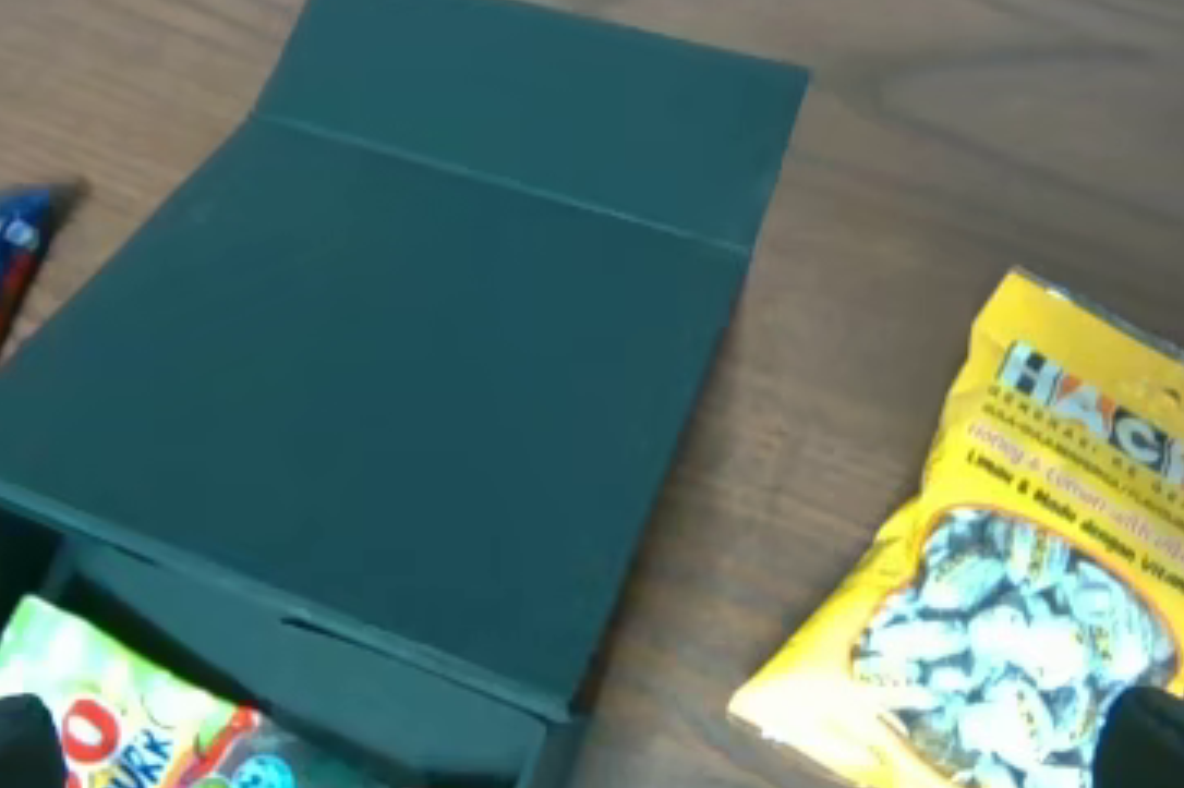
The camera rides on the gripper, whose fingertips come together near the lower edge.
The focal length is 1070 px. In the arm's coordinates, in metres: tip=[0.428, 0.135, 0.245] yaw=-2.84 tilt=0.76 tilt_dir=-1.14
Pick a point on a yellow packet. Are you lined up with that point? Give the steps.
Yellow packet: pixel (1130, 479)
Where the gripper would land if lowered vertically: (661, 749)
Error right in the image ≈ 0.141 m
Error up in the image ≈ 0.077 m
Image right, in the arm's axes = (cos(yaw), sin(yaw)) = (cos(-2.84), sin(-2.84)) = (-0.955, -0.297)
Image up, in the arm's axes = (-sin(yaw), cos(yaw)) = (0.297, -0.955)
Move = error right * image right + error up * image up = 0.141 * (-0.955, -0.297) + 0.077 * (0.297, -0.955) = (-0.112, -0.115) m
New position = tip + move = (0.428, 0.135) + (-0.112, -0.115) = (0.316, 0.020) m
Length of the move = sqrt((-0.112)^2 + (-0.115)^2) = 0.161 m
Lined up (within 0.02 m)? 0.161 >= 0.02, so no
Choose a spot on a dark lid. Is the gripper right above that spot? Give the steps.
Dark lid: pixel (351, 397)
Where the gripper would land if lowered vertically: (661, 749)
Error right in the image ≈ -0.090 m
Error up in the image ≈ 0.102 m
Image right, in the arm's axes = (cos(yaw), sin(yaw)) = (cos(-2.84), sin(-2.84)) = (-0.955, -0.297)
Image up, in the arm's axes = (-sin(yaw), cos(yaw)) = (0.297, -0.955)
Move = error right * image right + error up * image up = -0.090 * (-0.955, -0.297) + 0.102 * (0.297, -0.955) = (0.116, -0.071) m
New position = tip + move = (0.428, 0.135) + (0.116, -0.071) = (0.544, 0.064) m
Length of the move = sqrt(0.116^2 + (-0.071)^2) = 0.136 m
Lined up (within 0.02 m)? 0.136 >= 0.02, so no
